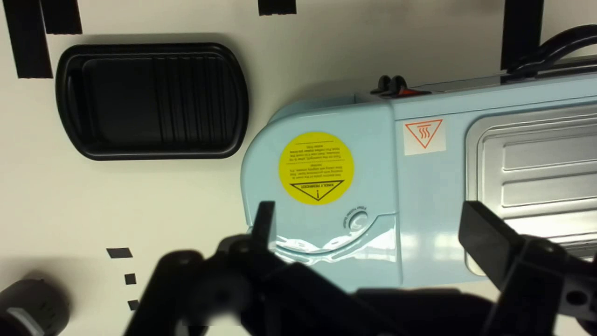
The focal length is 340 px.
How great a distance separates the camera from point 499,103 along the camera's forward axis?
282 millimetres

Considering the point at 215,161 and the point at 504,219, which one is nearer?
the point at 504,219

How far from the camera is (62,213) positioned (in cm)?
54.7

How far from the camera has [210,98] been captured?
1.608 feet

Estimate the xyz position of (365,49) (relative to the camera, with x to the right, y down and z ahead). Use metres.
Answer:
(0.090, -0.163, 0.468)

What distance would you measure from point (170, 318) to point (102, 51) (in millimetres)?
485

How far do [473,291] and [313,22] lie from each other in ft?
1.59

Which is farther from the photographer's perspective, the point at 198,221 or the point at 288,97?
the point at 198,221

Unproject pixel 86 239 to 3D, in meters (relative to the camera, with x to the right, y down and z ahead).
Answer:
(-0.348, 0.115, 0.558)

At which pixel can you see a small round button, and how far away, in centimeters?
[357,221], 30.5 centimeters

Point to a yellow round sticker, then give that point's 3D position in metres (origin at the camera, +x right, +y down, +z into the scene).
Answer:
(315, 168), at (0.014, 0.000, 0.295)

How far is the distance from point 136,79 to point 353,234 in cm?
38.2

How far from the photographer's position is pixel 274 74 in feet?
1.58

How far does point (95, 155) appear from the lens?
49.6cm

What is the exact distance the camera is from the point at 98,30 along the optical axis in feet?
1.55

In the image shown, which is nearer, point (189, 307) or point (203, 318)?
point (189, 307)

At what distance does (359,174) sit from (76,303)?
1.886 ft

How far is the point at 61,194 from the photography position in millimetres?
539

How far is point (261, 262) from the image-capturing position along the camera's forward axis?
0.11m
